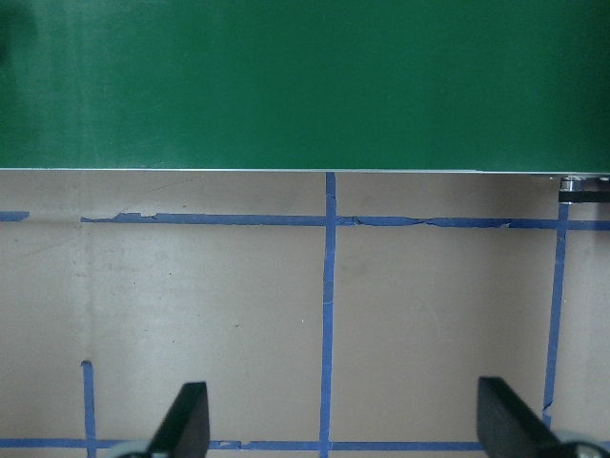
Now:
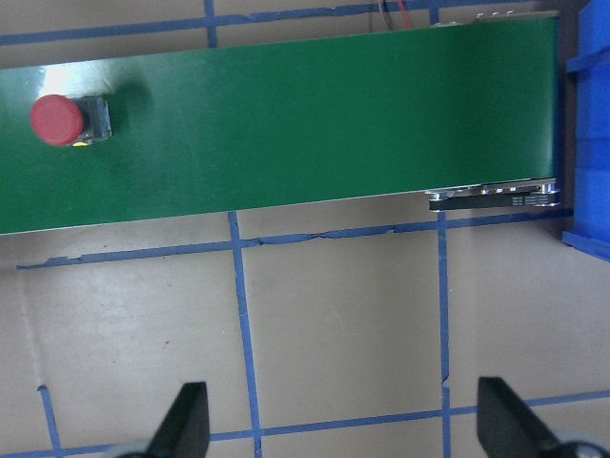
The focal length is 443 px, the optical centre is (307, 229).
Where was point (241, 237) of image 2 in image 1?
[338, 213]
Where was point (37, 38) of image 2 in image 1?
out of view
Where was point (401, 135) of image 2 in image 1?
[553, 106]
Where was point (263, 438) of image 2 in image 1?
[331, 453]
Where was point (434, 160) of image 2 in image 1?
[586, 139]
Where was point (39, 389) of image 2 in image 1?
[82, 365]
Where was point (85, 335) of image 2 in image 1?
[145, 306]
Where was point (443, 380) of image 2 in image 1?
[545, 407]
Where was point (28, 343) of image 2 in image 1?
[79, 308]
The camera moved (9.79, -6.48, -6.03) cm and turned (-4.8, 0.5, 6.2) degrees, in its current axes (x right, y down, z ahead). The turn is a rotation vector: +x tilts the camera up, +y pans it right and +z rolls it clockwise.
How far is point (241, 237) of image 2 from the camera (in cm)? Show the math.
Match in image 1: (338, 213)
Lens distortion: small
Without the rotation = (338, 213) rotated by (4.8, -0.5, -6.2) degrees = (330, 173)
Disparity in x = 330 - 241 = 89 px
Pixels from centre = 330 - 307 = 23 px
Depth = (focal length · move right - pixels from centre · move ahead) / disparity = (443 · 9.79 - 23 · (-6.03)) / 89 = (4336.97 - (-138.69)) / 89 = 4475.66 / 89 = 50.3 cm
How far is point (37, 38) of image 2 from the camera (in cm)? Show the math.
Match in image 1: out of view, so can't triangulate
Estimated depth ≈ 45.6 cm
